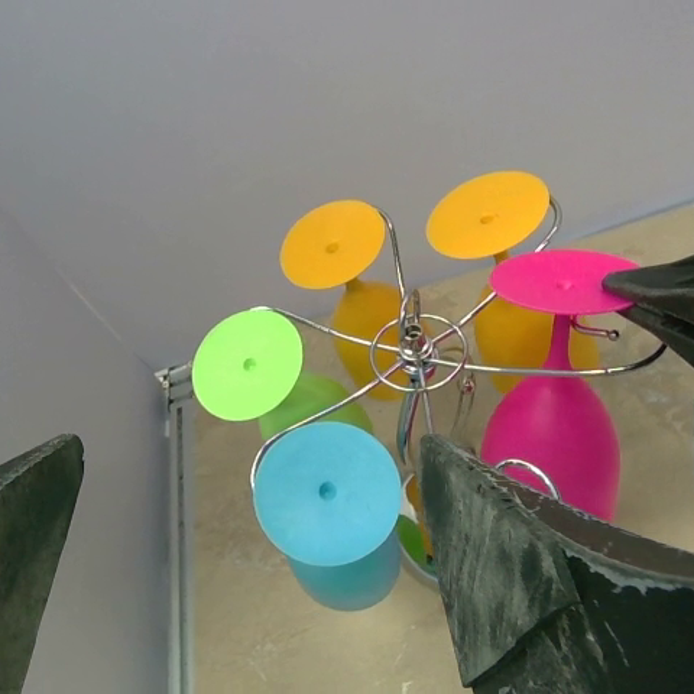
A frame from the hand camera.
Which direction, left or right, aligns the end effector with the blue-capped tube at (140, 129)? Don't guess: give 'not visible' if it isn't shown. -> not visible
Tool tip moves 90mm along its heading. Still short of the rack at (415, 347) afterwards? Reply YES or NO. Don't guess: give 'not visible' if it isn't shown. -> YES
